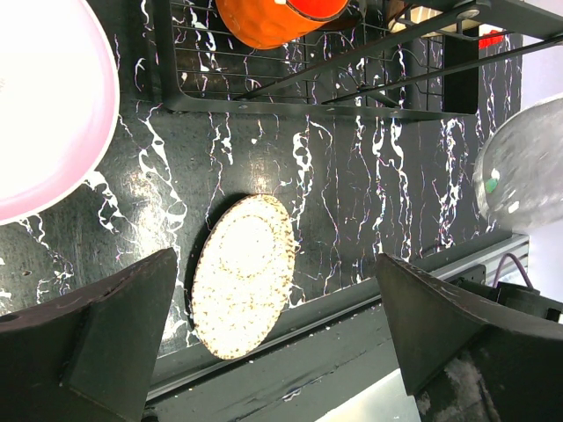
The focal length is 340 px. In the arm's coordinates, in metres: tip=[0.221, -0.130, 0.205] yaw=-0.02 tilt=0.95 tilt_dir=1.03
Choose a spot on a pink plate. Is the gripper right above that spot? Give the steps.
Pink plate: at (59, 83)
Spot straight below the gripper: (157, 220)
Offset right in the picture ≈ -0.072 m
Offset up in the picture ≈ 0.106 m
Picture right, in the arm's axes = (cos(yaw), sin(yaw)) = (cos(-0.02), sin(-0.02)) = (1.000, -0.020)
Picture up, in the arm's axes = (-sin(yaw), cos(yaw)) = (0.020, 1.000)
Move = offset right · picture right + offset up · picture up = -0.072 · (1.000, -0.020) + 0.106 · (0.020, 1.000) = (-0.070, 0.107) m
Target = tip + move = (0.221, -0.130) + (-0.070, 0.107) = (0.151, -0.023) m
Length of the move = √((-0.070)² + 0.107²) = 0.128 m
Lined up (within 0.02 m)? 0.128 ≥ 0.02, so no
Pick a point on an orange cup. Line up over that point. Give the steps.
Orange cup: at (265, 24)
Spot straight below the gripper: (157, 220)
Offset right in the picture ≈ 0.064 m
Offset up in the picture ≈ 0.158 m
Picture right, in the arm's axes = (cos(yaw), sin(yaw)) = (cos(-0.02), sin(-0.02)) = (1.000, -0.020)
Picture up, in the arm's axes = (-sin(yaw), cos(yaw)) = (0.020, 1.000)
Move = offset right · picture right + offset up · picture up = 0.064 · (1.000, -0.020) + 0.158 · (0.020, 1.000) = (0.067, 0.157) m
Target = tip + move = (0.221, -0.130) + (0.067, 0.157) = (0.288, 0.027) m
Length of the move = √(0.067² + 0.157²) = 0.171 m
Lined up already (within 0.02 m)? 0.171 ≥ 0.02, so no
